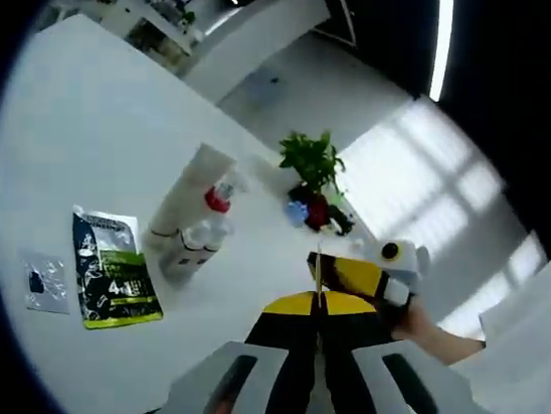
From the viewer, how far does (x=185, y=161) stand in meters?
0.530

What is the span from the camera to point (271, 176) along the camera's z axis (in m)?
1.129

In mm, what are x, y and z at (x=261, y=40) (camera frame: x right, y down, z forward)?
(-281, -2110, 2131)

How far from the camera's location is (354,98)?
7.880 ft

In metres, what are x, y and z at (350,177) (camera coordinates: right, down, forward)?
(0.854, -0.335, 2.320)

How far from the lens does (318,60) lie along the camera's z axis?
8.880ft

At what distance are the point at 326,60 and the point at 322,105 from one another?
2.929 feet

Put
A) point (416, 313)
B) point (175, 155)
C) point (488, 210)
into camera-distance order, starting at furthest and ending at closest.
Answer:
1. point (488, 210)
2. point (175, 155)
3. point (416, 313)

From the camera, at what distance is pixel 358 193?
2.258 m

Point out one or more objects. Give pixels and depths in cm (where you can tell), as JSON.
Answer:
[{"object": "bottles", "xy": [193, 243], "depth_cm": 24.9}, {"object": "white tube", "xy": [185, 192], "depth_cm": 25.0}, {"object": "green-and-black pouch", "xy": [112, 281]}, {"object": "clear packet", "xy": [46, 285]}, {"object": "white tabletop", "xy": [80, 124]}, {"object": "potted plant", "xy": [312, 161]}]

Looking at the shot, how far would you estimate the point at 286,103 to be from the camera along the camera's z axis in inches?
110.22

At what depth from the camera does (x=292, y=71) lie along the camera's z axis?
2.846m

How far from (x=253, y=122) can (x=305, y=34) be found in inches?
79.43

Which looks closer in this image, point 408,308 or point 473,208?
point 408,308

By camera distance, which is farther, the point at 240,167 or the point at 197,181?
the point at 240,167

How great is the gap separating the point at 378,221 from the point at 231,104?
286.0 cm

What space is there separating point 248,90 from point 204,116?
8.819 ft

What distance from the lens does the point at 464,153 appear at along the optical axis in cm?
171.8
